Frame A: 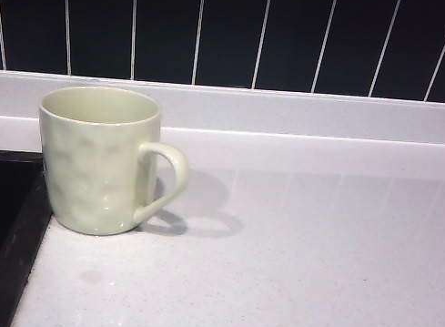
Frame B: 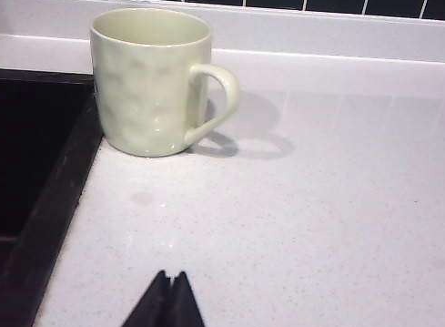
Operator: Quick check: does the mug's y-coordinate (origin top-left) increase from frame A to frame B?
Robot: no
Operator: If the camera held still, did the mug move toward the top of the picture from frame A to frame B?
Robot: yes
